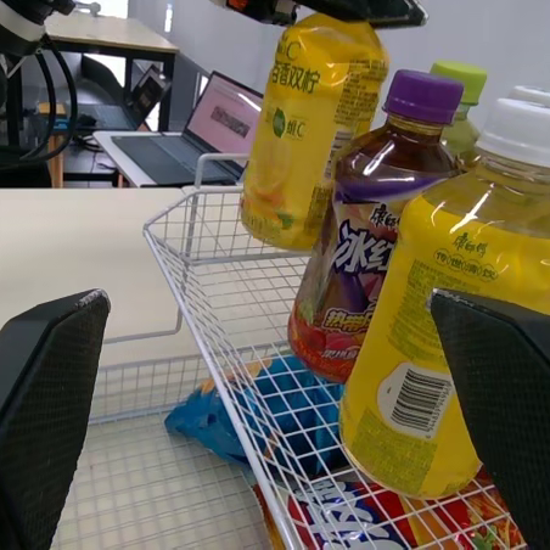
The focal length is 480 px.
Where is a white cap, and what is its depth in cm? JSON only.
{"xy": [529, 133], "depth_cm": 13.9}
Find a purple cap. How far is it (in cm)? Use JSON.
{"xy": [419, 96], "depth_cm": 18.6}
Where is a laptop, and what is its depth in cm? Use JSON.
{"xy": [222, 124], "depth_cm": 127.2}
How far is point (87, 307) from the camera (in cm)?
8.9
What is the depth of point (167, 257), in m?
0.288
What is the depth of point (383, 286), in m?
0.176
